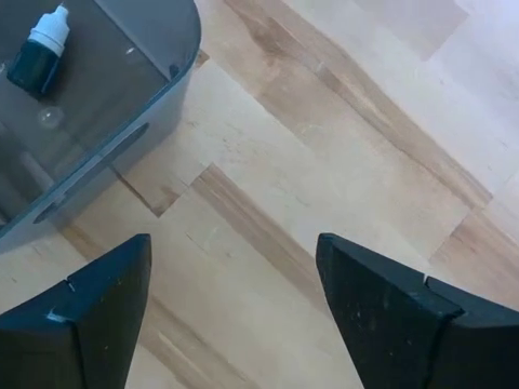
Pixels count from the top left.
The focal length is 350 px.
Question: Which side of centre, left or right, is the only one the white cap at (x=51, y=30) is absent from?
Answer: right

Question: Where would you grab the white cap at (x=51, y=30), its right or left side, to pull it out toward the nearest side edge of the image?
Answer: left

